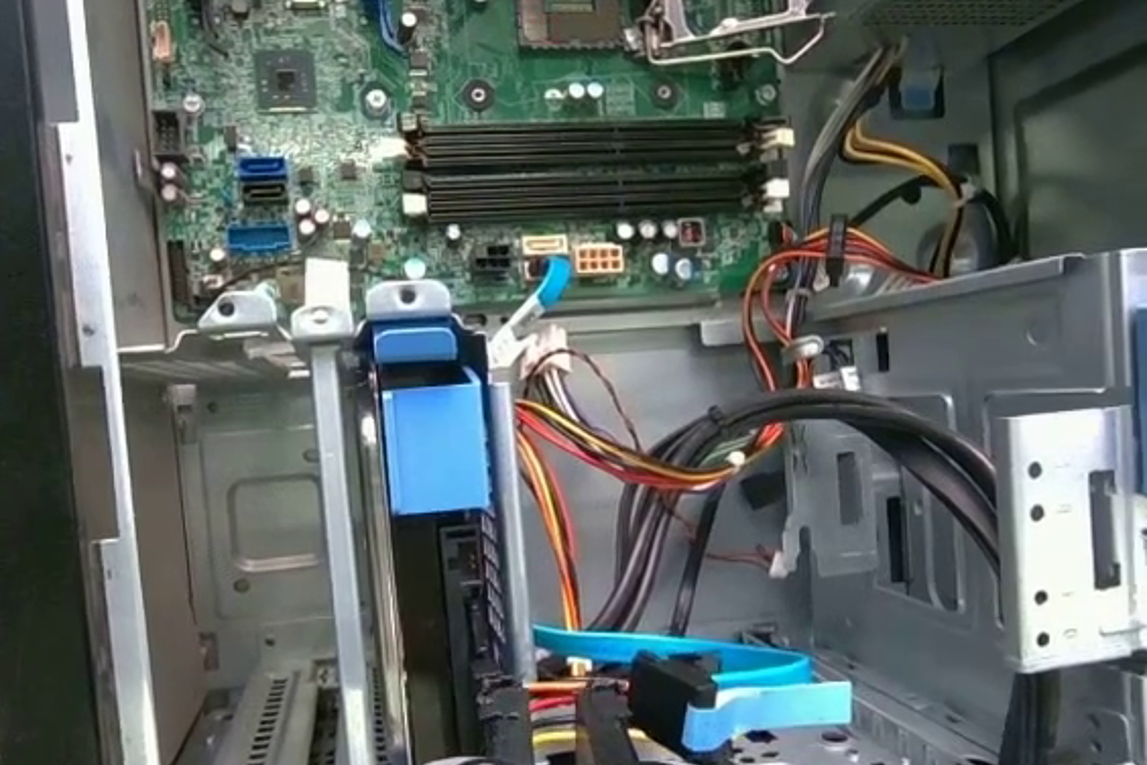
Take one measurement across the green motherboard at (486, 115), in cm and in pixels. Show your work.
Actual span ≈ 24.5 cm
Edges: (154, 125), (778, 108)
Apparent span = √((778 − 154)² + (125 − 108)²) = 624 px
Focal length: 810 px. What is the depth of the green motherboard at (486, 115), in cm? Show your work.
Distance = focal length × actual span / apparent span = 810 × 24.5 / 624 = 31.8 cm
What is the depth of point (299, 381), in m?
0.317
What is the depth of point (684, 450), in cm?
28.7
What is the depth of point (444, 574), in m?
0.176
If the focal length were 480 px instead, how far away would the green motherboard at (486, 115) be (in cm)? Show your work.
Distance = focal length × actual span / apparent span = 480 × 24.5 / 624 = 18.8 cm
